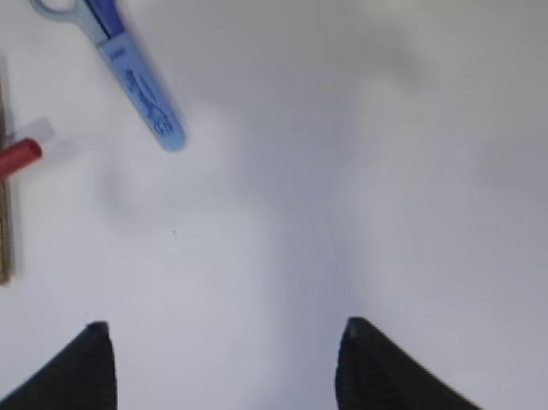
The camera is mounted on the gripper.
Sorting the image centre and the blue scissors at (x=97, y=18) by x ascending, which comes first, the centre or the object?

the object

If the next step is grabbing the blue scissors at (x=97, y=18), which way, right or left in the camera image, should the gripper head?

left

